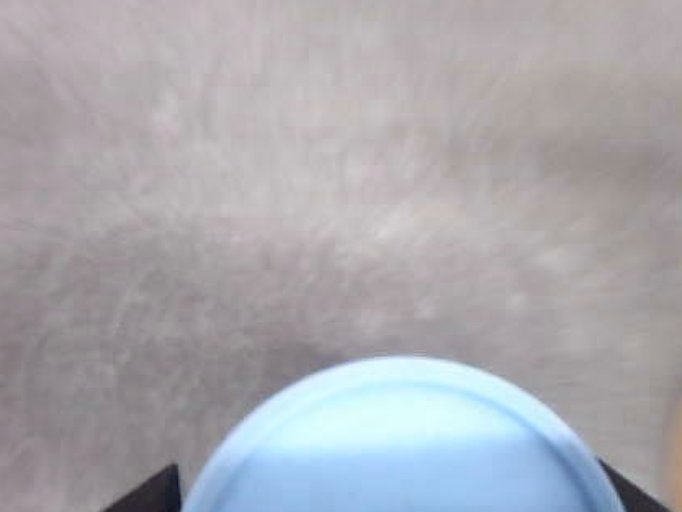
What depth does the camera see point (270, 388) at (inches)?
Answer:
9.5 in
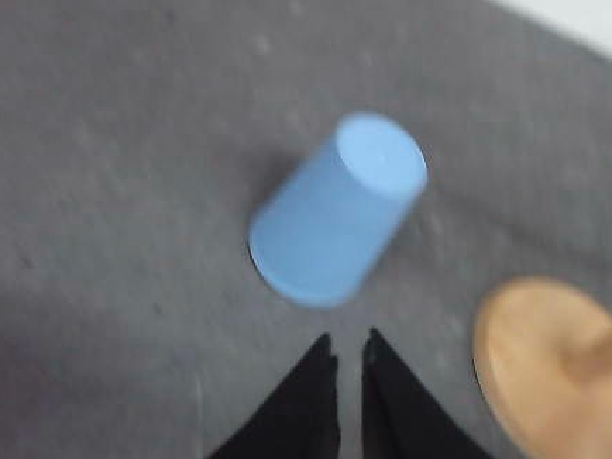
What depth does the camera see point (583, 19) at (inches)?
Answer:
30.0 in
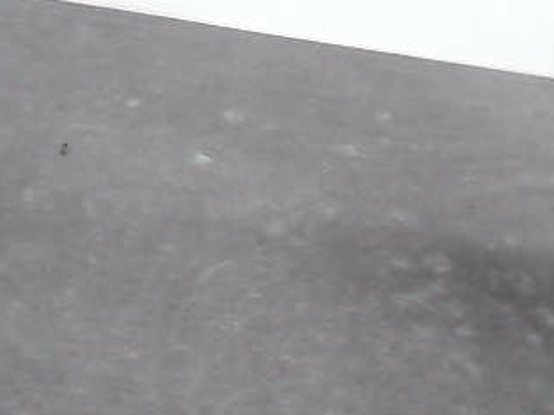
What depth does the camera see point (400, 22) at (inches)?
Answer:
28.5 in
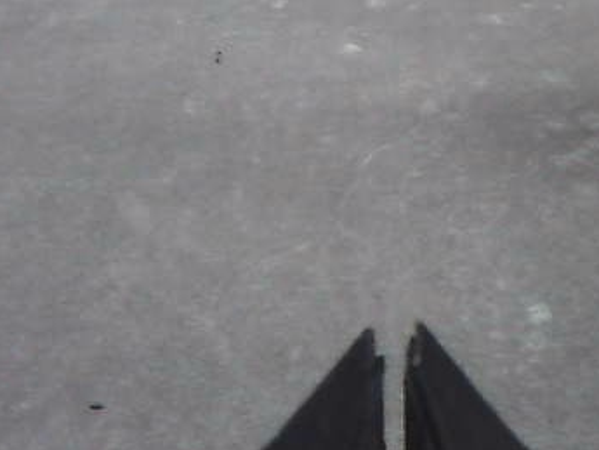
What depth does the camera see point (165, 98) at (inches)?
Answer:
16.8 in
